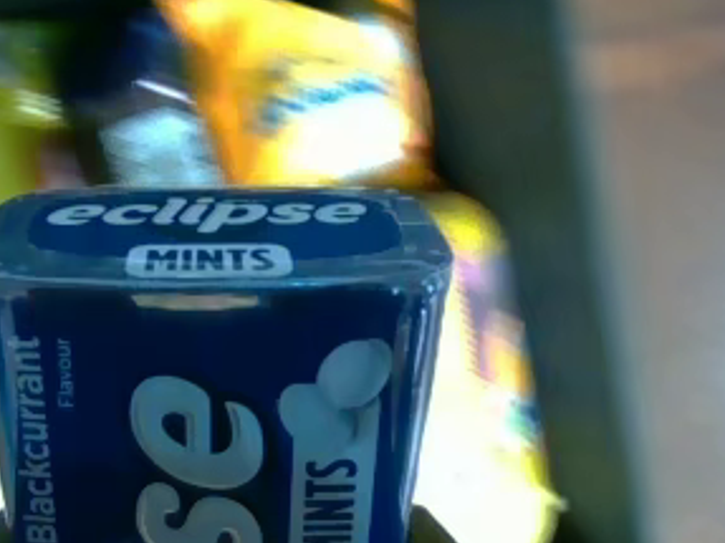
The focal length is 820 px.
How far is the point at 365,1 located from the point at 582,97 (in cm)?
6.1

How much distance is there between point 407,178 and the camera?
212mm

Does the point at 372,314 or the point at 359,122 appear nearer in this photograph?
the point at 372,314

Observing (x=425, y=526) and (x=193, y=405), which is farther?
(x=425, y=526)

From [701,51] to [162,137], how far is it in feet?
0.640

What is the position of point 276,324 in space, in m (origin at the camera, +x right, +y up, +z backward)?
(-0.007, -0.004, -0.063)

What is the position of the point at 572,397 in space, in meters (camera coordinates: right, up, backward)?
(0.048, -0.030, -0.209)

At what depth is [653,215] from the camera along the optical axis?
291 millimetres

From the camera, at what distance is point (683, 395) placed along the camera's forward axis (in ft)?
1.000

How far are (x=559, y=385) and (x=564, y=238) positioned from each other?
1.52 inches

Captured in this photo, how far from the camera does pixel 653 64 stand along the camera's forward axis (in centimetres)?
28.4

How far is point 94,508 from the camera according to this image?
2.64 inches

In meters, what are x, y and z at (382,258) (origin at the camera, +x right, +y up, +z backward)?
(0.001, 0.001, -0.067)

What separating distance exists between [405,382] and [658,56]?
9.75 inches

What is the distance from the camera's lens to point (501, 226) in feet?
0.690

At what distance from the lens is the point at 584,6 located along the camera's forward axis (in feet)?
0.887

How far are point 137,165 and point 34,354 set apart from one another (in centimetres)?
12.0

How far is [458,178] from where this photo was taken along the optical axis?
219 millimetres

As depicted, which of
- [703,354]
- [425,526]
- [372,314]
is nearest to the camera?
[372,314]

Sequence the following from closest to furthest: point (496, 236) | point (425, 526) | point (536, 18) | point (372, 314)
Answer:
point (372, 314), point (425, 526), point (536, 18), point (496, 236)

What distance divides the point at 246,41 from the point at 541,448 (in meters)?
0.124

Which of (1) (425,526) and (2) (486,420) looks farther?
(2) (486,420)

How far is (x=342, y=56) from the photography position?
0.634 ft
